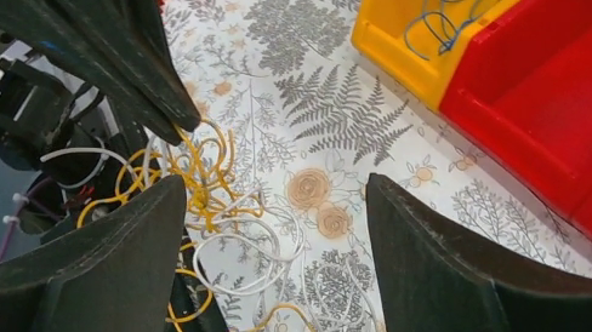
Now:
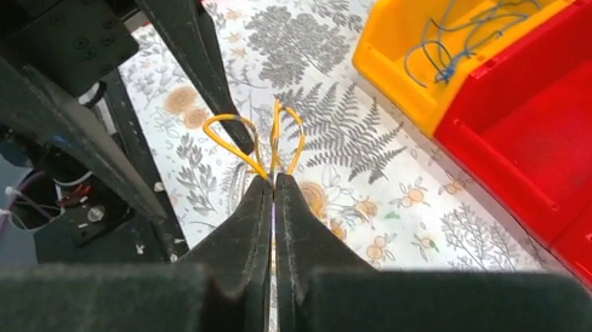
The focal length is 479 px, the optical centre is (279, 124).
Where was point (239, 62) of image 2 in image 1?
[239, 53]
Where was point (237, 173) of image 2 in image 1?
[238, 165]
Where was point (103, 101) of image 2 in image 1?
[106, 102]
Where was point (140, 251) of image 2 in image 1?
hidden
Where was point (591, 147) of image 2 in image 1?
out of view
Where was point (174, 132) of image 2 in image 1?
hidden
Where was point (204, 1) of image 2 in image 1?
out of view
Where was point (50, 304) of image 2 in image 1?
on the gripper
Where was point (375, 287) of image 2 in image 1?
on the gripper
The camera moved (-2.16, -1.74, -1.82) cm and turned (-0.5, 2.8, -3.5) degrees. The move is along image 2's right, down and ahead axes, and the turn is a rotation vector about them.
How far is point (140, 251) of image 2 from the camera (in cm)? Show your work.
In image 1: hidden, so can't triangulate
Estimated depth ~ 46.6 cm
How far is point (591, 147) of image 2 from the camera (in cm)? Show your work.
In image 1: out of view, so can't triangulate
Estimated depth ~ 38.0 cm
